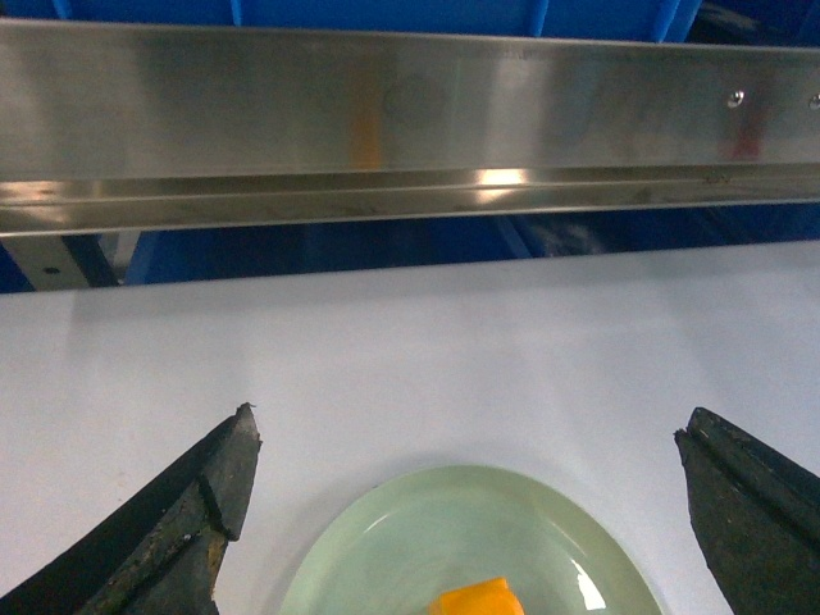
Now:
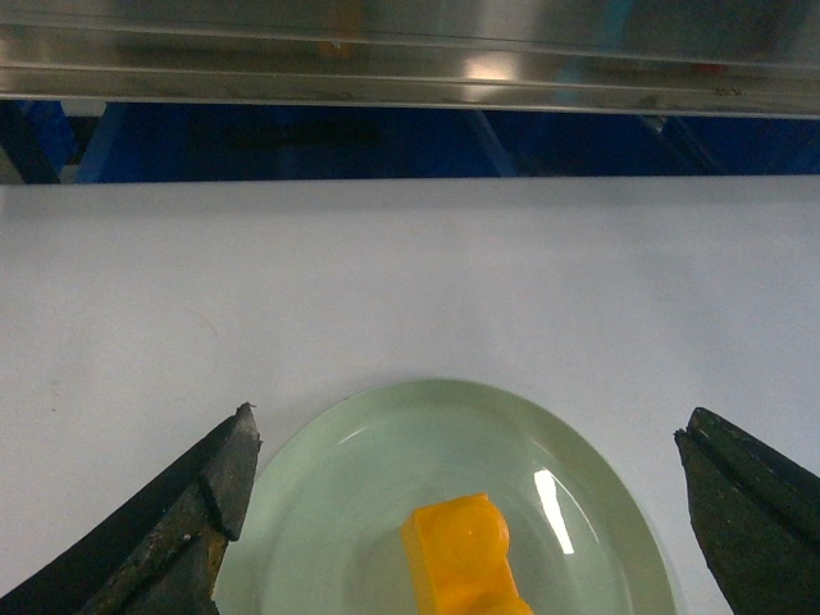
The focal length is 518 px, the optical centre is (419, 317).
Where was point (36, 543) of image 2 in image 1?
out of view
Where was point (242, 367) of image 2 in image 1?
[282, 455]
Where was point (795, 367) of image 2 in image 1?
[802, 437]
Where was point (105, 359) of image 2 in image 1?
[161, 451]
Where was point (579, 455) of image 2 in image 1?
[592, 536]
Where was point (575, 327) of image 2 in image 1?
[587, 405]
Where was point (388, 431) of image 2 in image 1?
[415, 515]
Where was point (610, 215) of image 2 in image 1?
[617, 292]
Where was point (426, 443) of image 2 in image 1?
[449, 526]
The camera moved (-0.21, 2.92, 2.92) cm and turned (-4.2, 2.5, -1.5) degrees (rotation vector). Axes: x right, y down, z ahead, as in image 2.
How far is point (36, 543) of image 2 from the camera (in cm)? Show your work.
Same point in image 1: out of view, so can't triangulate
Depth by eye ≈ 20.8 cm
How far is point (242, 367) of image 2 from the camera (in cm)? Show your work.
Same point in image 1: (282, 455)
Lens distortion: small
Corrected for the turn = (282, 455) rotated by (4.2, -2.5, 1.5) degrees = (257, 413)
Shift in y = 413 - 367 = 46 px
Pixels from centre = 413 - 317 = 96 px
Depth = (focal length * move down - pixels from centre * move ahead) / shift = (518 * 2.92 - 96 * 2.92) / 46 = (1512.56 - 280.32) / 46 = 1232.24 / 46 = 26.8 cm
